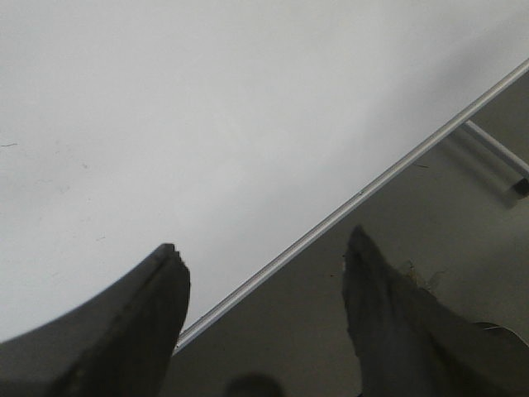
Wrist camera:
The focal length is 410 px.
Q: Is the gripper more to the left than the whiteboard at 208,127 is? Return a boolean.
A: false
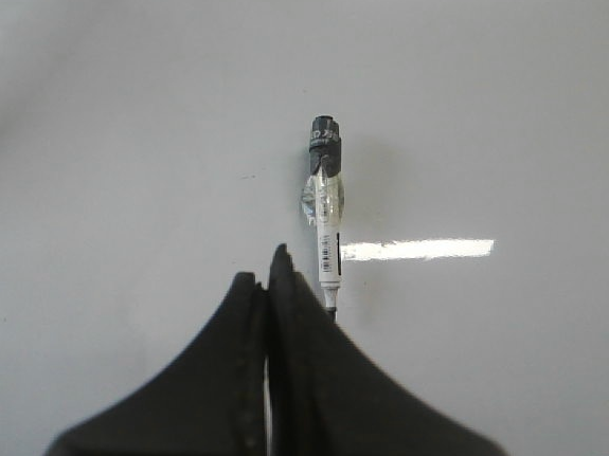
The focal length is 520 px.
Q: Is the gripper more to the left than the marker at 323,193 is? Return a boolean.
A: true
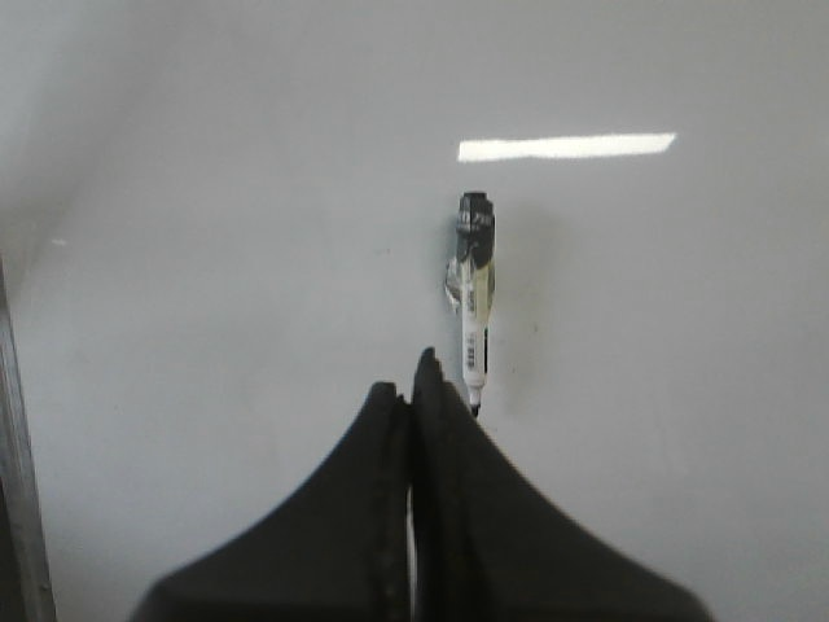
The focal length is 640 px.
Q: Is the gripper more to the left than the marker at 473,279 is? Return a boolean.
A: true
